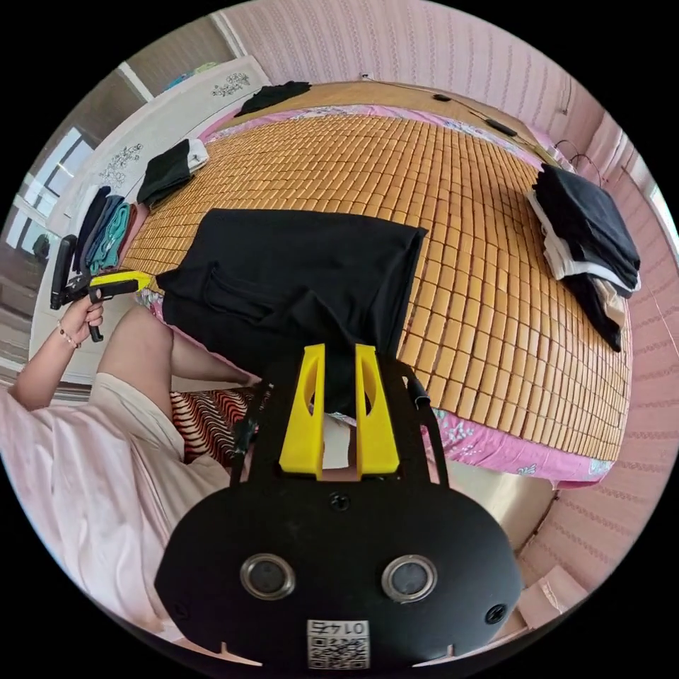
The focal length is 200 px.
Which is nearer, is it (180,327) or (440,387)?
(440,387)

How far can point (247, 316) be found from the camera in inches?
12.85

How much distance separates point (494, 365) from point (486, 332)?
0.053m

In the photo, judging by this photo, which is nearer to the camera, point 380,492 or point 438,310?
point 380,492

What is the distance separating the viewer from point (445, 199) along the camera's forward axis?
1.045ft

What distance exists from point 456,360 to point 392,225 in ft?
0.800

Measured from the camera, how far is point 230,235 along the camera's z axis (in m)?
0.365

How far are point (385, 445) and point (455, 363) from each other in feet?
0.822

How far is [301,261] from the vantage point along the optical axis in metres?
0.320

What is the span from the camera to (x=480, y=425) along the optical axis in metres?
0.243

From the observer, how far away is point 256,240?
1.148 ft

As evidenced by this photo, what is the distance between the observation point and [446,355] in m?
0.268

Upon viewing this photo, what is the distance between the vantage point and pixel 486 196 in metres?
0.306

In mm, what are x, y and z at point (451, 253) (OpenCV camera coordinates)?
(190, -164, 291)

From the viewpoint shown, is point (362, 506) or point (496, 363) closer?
point (362, 506)

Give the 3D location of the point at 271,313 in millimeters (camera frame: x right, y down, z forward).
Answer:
(-113, -56, 310)

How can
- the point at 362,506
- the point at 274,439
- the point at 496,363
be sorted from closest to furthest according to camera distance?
the point at 362,506, the point at 274,439, the point at 496,363

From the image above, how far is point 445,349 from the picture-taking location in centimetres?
26.9

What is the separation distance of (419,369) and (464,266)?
0.196m

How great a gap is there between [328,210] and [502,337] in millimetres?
391

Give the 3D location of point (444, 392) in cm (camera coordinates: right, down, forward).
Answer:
(14.8, 6.4, 26.1)

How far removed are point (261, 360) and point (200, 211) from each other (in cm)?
52.0

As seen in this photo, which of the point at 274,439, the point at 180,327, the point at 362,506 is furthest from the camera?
the point at 180,327
